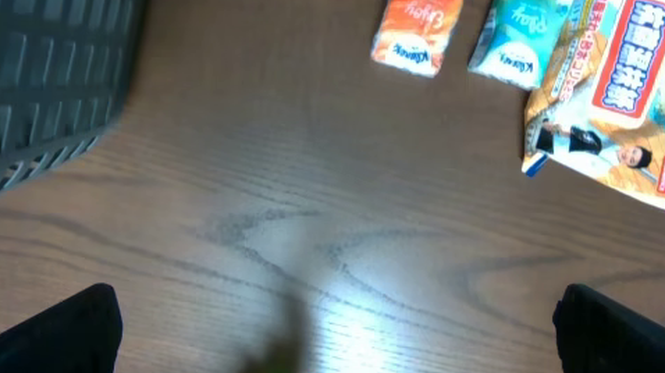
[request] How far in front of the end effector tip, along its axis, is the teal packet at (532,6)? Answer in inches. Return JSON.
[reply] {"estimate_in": 10.6}
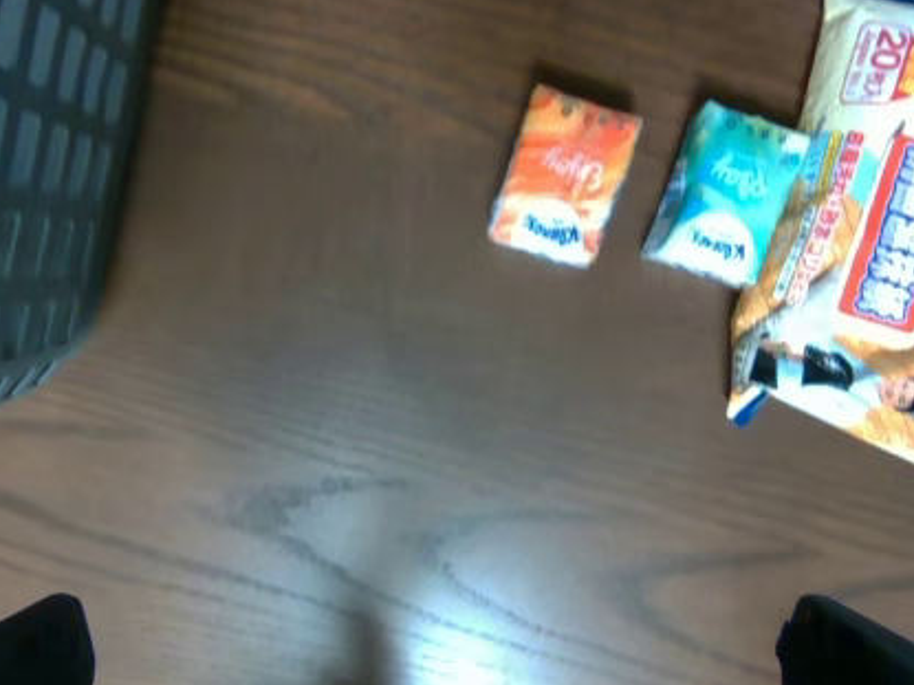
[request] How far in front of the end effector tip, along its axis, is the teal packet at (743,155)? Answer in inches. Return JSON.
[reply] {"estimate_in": 10.6}
